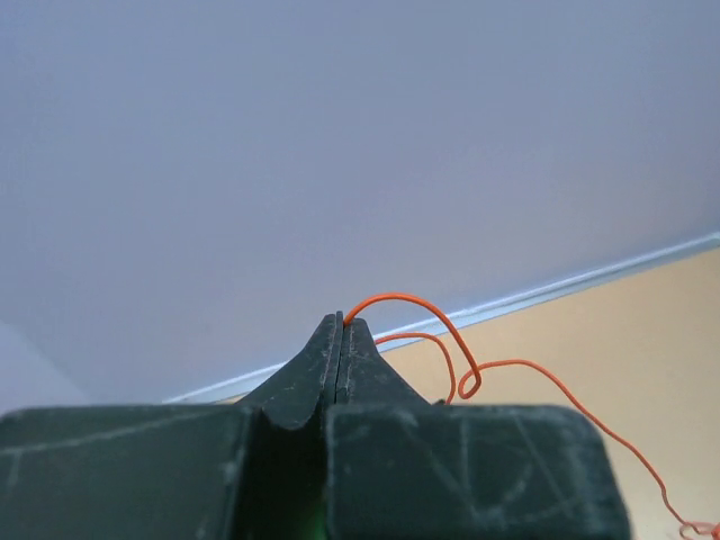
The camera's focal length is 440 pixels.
Which is the closer of the two, the spot at pixel (547,441) or the spot at pixel (684,458)?

the spot at pixel (547,441)

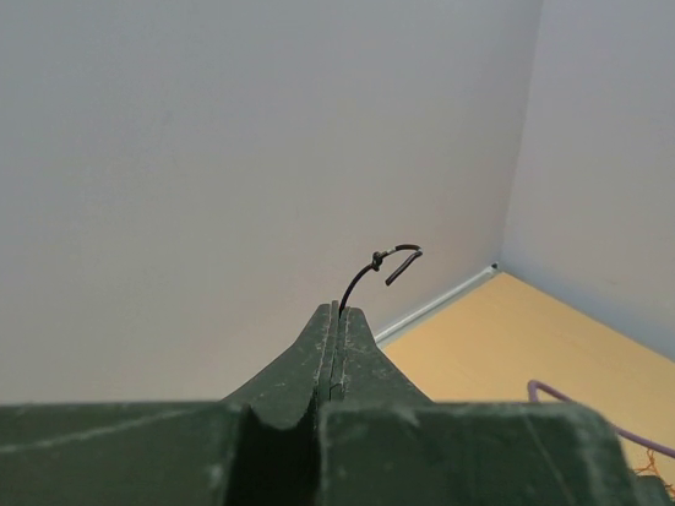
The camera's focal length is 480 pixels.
Which is the closer of the two, the spot at pixel (483,241) or the spot at pixel (252,163)?

the spot at pixel (252,163)

